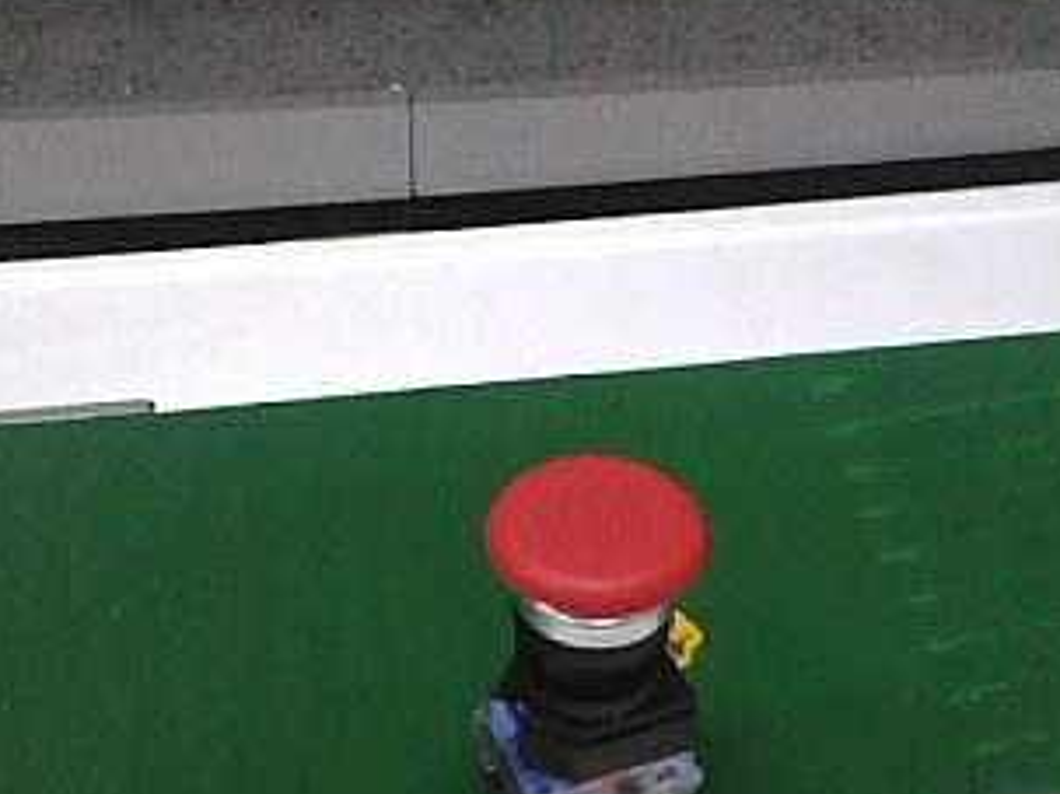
<question>which is nearer, the green conveyor belt at (131, 669) or the red button at (596, 536)</question>
<answer>The red button</answer>
<question>What would you say the width of the red button at (596, 536) is? No need to be exact.</question>
<answer>Roughly 4 centimetres</answer>
